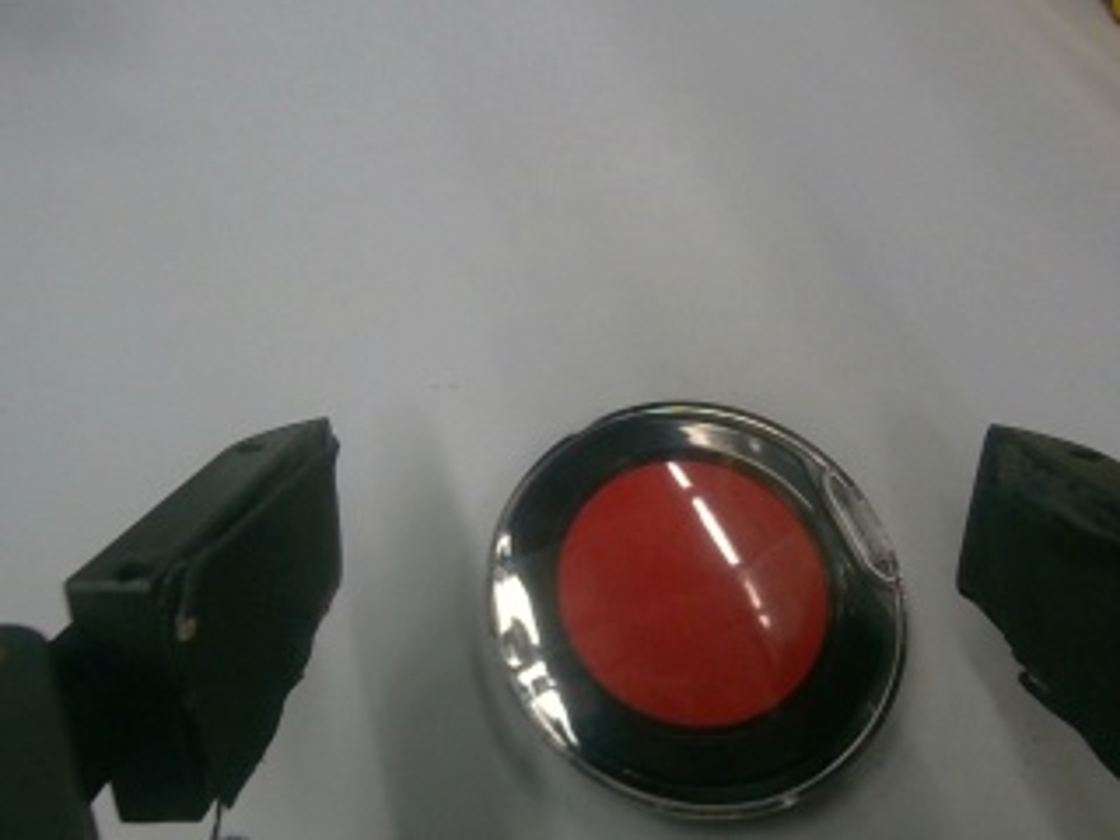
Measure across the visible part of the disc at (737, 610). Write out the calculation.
True size ≈ 5.9 cm
Edge pixels: (491, 610), (901, 610)
Size in pixels = 901 - 491 = 410 px
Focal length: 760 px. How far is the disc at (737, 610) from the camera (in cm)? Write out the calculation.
Depth = focal length * true size / size in pixels = 760 * 5.9 / 410 = 10.9 cm
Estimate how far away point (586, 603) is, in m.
0.111
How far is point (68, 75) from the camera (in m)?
0.177
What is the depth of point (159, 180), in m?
0.161
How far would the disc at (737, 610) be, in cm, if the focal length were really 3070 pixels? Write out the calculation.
Depth = focal length * true size / size in pixels = 3070 * 5.9 / 410 = 44.2 cm
